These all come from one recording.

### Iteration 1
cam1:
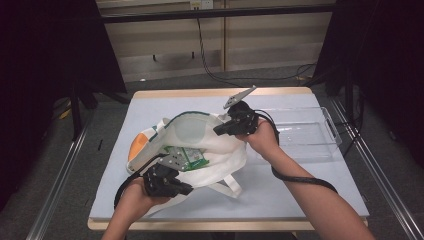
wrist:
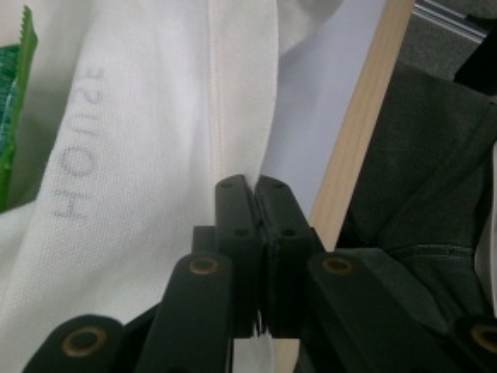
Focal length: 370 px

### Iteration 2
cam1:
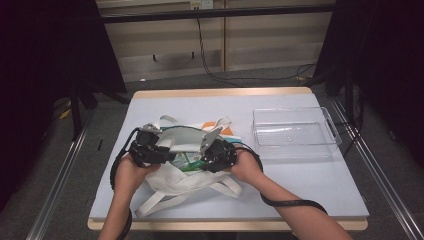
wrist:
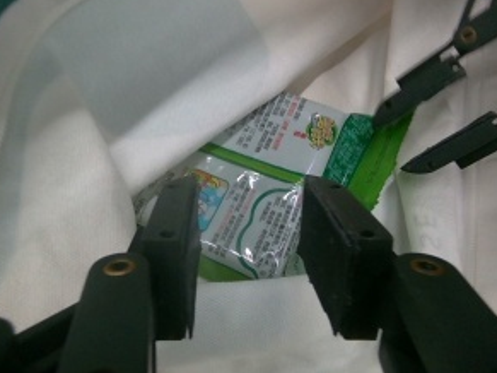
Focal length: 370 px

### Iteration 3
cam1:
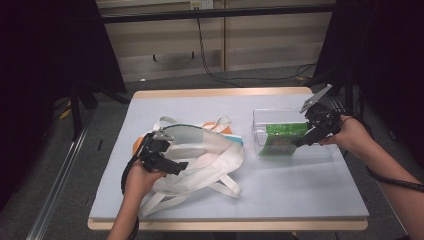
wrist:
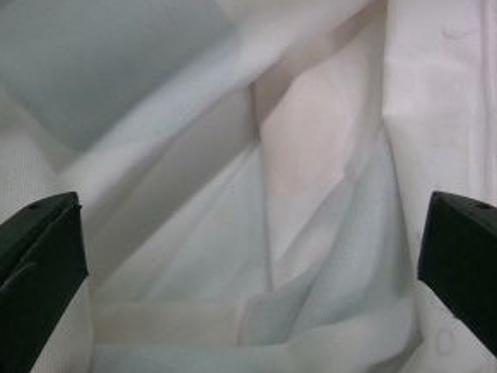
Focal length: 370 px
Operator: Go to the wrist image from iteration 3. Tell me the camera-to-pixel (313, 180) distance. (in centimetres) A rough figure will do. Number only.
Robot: 16
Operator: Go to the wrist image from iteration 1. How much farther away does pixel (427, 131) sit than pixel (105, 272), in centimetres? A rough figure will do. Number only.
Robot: 26
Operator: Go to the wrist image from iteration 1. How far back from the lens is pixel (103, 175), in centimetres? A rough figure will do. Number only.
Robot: 9
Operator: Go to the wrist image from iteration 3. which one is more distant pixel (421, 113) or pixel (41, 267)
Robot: pixel (421, 113)
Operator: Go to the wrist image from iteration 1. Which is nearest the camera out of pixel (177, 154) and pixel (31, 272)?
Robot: pixel (31, 272)
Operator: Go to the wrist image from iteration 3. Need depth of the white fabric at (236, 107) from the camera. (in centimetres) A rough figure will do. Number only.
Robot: 17
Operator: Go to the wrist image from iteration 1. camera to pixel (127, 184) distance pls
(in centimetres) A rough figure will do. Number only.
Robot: 9
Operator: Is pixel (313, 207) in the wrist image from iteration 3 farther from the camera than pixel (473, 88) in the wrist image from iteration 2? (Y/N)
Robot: N
